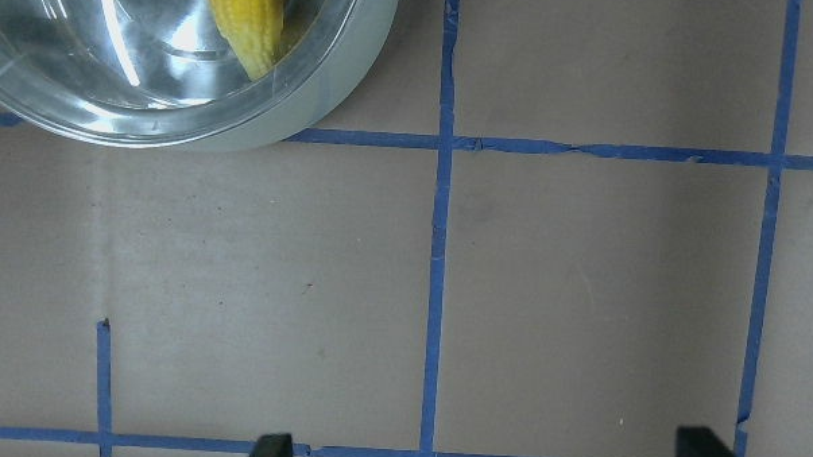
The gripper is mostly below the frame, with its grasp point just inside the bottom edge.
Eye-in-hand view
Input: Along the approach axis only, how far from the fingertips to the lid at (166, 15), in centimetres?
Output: That'd be 26.2cm.
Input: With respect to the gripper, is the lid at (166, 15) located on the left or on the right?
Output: Left for the lid at (166, 15).
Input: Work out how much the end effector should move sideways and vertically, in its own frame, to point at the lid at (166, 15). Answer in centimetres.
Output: It's 18.5cm to the left and 16.0cm up in the gripper's frame.
